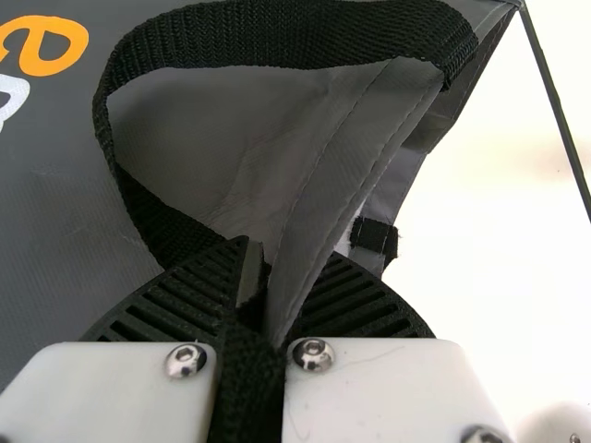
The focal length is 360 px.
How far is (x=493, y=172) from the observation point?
0.40 m

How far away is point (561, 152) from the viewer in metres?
0.44

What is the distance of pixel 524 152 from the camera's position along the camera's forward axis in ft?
1.38

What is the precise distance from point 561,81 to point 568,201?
0.18m

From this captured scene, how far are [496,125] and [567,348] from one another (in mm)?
247

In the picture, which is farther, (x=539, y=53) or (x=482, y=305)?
(x=539, y=53)

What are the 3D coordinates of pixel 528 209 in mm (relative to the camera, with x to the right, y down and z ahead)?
(255, -7, 390)

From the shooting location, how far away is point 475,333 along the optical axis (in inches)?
12.68

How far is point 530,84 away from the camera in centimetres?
45.4

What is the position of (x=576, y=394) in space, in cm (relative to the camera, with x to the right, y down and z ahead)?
(25.6, 16.3, 32.6)

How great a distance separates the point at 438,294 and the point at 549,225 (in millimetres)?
169

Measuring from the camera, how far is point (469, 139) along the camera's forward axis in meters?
0.40

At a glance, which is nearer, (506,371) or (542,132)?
(506,371)

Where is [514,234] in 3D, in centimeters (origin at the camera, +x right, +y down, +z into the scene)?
(22.8, 2.0, 37.1)

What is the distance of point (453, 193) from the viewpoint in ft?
1.23

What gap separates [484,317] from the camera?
1.082 feet

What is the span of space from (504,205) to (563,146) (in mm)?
148

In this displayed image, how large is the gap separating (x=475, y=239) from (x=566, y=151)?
0.21 metres

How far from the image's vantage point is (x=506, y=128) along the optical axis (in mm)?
424

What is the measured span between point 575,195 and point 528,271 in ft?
0.45
